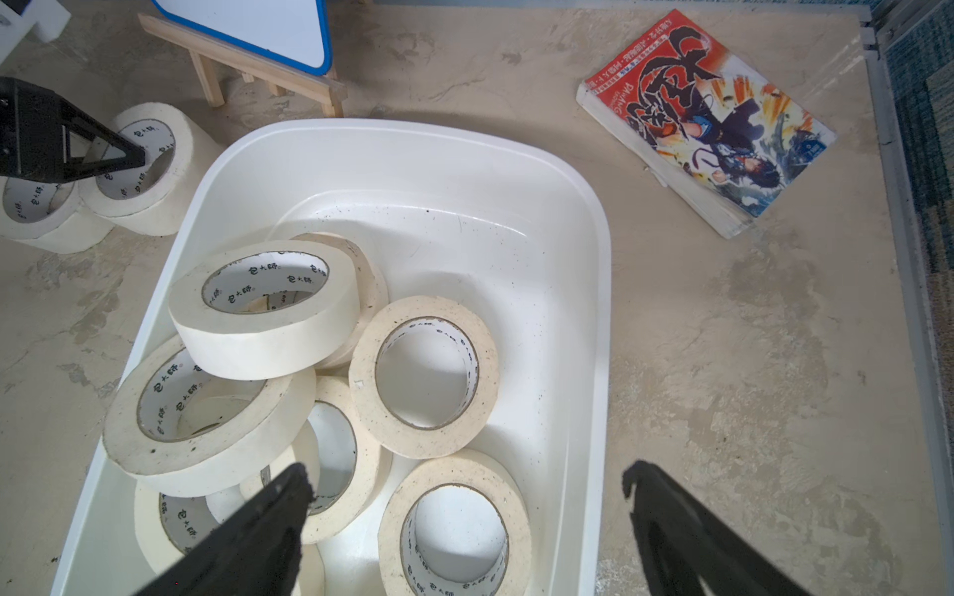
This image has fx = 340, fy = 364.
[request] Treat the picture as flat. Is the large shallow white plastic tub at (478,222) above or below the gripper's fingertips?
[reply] above
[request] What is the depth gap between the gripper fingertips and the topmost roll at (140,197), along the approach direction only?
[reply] 257 mm
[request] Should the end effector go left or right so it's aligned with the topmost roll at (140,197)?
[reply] left
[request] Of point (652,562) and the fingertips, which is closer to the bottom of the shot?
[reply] point (652,562)
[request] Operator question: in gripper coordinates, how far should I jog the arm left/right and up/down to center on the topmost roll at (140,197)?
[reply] 316 mm to the left; 23 mm up
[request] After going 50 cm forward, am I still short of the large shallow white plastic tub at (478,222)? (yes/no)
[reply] no
